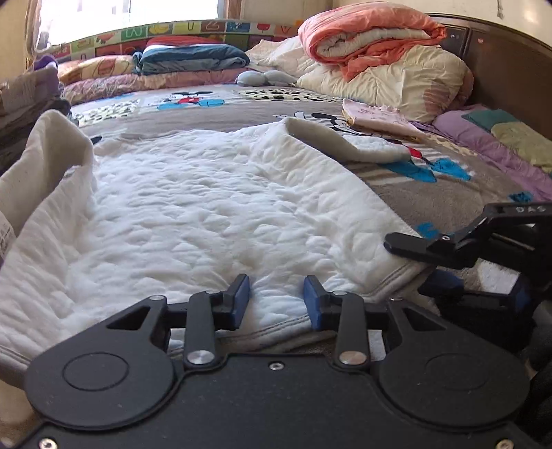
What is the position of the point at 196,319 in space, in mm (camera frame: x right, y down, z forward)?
(-27, 33, 79)

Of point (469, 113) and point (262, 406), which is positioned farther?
point (469, 113)

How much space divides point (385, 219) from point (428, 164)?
277 mm

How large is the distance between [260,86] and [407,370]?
107.4 centimetres

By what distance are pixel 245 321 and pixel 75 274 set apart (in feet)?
0.38

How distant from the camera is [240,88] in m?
0.92

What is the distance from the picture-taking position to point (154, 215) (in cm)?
18.3

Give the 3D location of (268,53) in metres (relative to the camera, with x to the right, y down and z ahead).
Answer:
(-0.047, -0.967, 1.247)

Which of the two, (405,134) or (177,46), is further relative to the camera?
(177,46)

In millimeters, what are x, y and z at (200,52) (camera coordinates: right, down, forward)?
(-373, -830, 1019)

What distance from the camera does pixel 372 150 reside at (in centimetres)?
31.0

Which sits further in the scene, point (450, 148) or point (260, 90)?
point (260, 90)

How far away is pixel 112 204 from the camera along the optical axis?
7.49 inches

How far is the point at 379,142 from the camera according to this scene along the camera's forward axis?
33.9 centimetres

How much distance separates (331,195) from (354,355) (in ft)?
0.51

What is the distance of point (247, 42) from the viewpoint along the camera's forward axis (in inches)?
55.58

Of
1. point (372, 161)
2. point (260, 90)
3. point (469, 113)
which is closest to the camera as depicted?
point (372, 161)

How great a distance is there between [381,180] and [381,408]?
0.28 m

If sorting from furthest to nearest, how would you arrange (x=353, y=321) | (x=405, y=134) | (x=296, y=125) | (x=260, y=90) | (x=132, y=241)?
(x=260, y=90) → (x=405, y=134) → (x=296, y=125) → (x=132, y=241) → (x=353, y=321)

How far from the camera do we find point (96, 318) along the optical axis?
10.5cm

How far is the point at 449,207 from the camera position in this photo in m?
0.25

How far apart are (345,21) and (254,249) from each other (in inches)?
38.18

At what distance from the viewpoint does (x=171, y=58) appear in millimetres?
969
